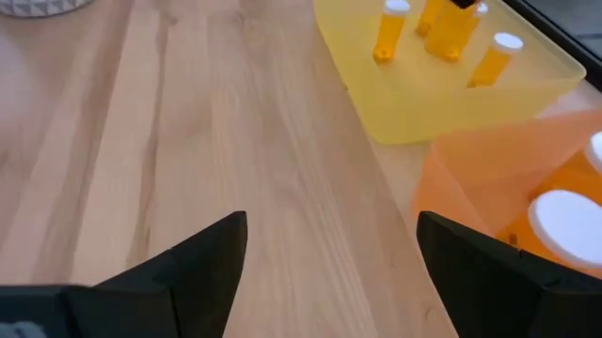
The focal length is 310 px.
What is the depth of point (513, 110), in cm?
26.4
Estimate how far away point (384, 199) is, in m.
0.247
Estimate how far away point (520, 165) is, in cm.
26.2
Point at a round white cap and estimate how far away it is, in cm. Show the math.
Pixel: (509, 42)
Opposite edges: (494, 38), (521, 48)
Size in pixels = √((521 − 494)² + (48 − 38)²) = 29 px
Physical size ≈ 2.5 cm
Depth = focal length × physical size / size in pixels = 310 × 2.5 / 29 = 26.7 cm
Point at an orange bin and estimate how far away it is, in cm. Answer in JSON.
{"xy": [487, 164], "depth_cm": 24.5}
